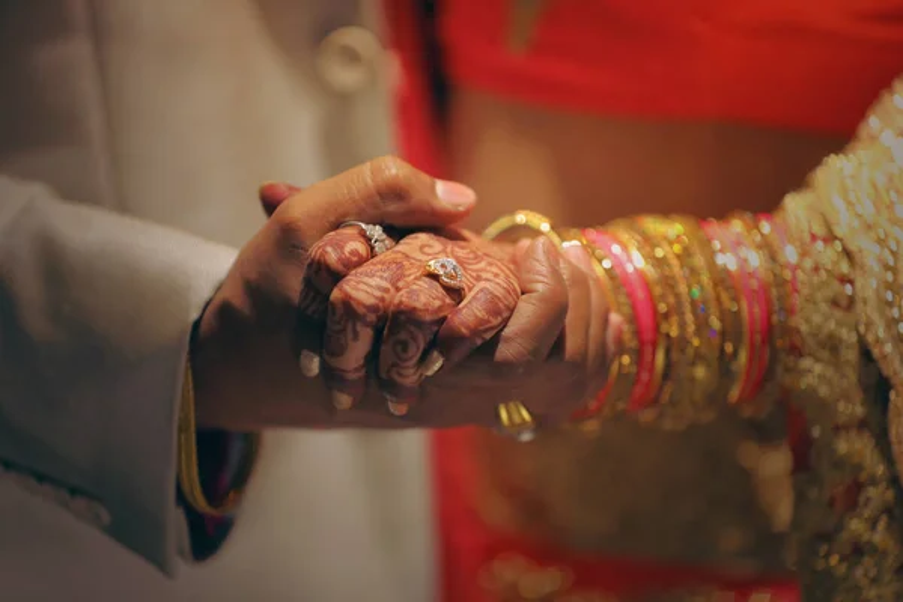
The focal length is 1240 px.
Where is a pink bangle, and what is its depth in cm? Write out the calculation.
Pixel: (756, 315)
Endpoints: (750, 241), (754, 398)
Apparent span = √((754 - 750)² + (398 - 241)²) = 157 px
Physical span ≈ 5.0 cm
Depth = focal length × physical span / apparent span = 1240 × 5.0 / 157 = 39.5 cm
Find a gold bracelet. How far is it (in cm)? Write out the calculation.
Pixel: (601, 271)
Endpoints: (527, 211), (631, 381)
Apparent span = √((631 - 527)² + (381 - 211)²) = 199 px
Physical span ≈ 6.6 cm
Depth = focal length × physical span / apparent span = 1240 × 6.6 / 199 = 41.1 cm
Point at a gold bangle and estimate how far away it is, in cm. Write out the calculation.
Pixel: (676, 322)
Endpoints: (659, 217), (688, 420)
Apparent span = √((688 - 659)² + (420 - 217)²) = 205 px
Physical span ≈ 6.6 cm
Depth = focal length × physical span / apparent span = 1240 × 6.6 / 205 = 39.9 cm
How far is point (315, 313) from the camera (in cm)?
35.0
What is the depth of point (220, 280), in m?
0.382
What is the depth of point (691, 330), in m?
0.397
